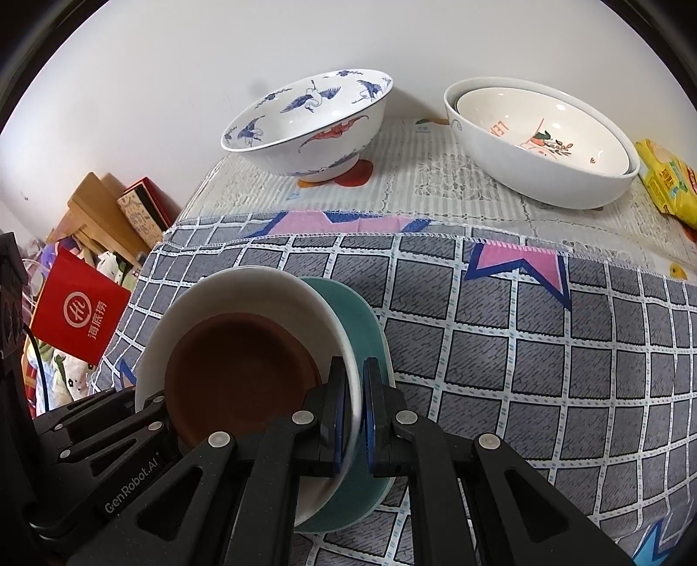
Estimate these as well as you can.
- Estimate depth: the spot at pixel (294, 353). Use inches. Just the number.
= 4.3
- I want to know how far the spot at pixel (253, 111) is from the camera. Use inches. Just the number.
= 9.7
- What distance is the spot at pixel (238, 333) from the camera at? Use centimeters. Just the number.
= 11.3
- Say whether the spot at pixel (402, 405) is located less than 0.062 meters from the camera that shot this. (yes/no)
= no
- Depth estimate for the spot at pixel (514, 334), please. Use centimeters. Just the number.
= 14.2
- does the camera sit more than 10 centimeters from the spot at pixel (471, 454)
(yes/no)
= no
